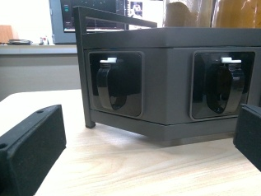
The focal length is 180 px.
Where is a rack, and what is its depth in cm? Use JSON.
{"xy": [163, 82], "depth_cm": 16.8}
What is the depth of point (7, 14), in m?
3.041
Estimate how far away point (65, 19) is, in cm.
171.8
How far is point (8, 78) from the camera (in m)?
1.416
